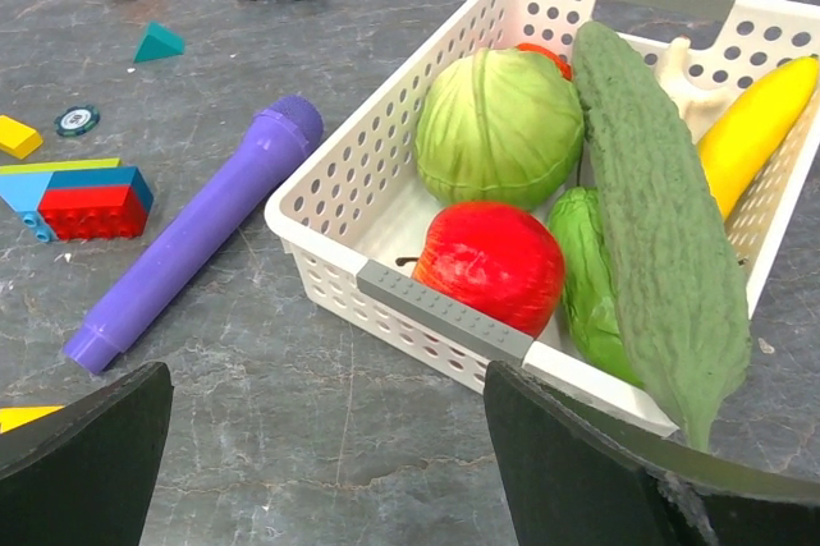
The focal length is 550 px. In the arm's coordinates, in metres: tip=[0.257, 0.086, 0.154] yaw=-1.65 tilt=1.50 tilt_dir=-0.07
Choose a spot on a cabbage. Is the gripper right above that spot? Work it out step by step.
Cabbage: at (499, 140)
Spot straight below the gripper: (365, 514)
Offset right in the picture ≈ 0.084 m
Offset up in the picture ≈ 0.174 m
Picture right, in the arm's axes = (cos(yaw), sin(yaw)) = (cos(-1.65), sin(-1.65)) = (-0.079, -0.997)
Picture up, in the arm's axes = (-sin(yaw), cos(yaw)) = (0.997, -0.079)
Move = offset right * picture right + offset up * picture up = 0.084 * (-0.079, -0.997) + 0.174 * (0.997, -0.079) = (0.167, -0.097) m
Target = tip + move = (0.257, 0.086) + (0.167, -0.097) = (0.424, -0.011) m
Length of the move = sqrt(0.167^2 + (-0.097)^2) = 0.193 m
Lined up (within 0.02 m)? 0.193 >= 0.02, so no
